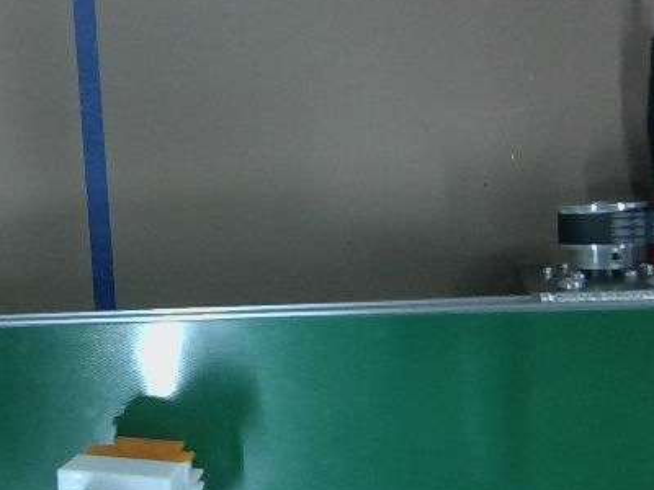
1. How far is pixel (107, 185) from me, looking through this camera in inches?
13 inches.
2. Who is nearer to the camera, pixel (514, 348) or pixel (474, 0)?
Pixel (514, 348).
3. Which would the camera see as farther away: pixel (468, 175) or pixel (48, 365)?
Pixel (468, 175).
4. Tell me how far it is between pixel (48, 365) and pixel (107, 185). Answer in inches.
4 inches.
